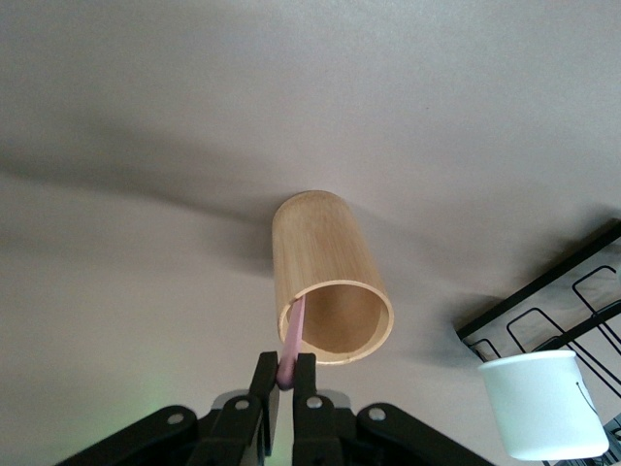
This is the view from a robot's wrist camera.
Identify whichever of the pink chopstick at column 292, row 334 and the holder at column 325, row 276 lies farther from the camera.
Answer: The holder
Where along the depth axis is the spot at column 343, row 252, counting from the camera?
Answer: About 25.4 cm
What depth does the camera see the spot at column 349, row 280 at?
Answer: About 23.1 cm
